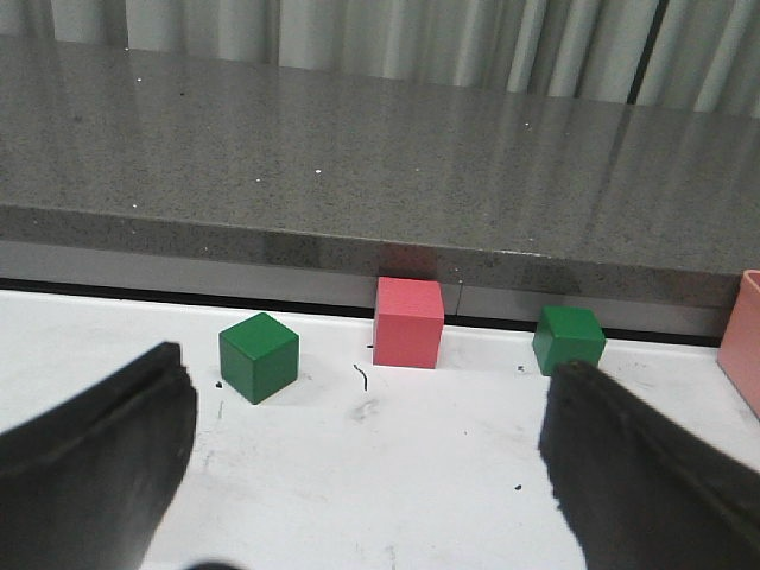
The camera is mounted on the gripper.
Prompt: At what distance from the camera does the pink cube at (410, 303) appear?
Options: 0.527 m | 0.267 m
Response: 0.527 m

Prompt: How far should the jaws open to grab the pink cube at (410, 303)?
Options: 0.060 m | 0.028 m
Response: 0.060 m

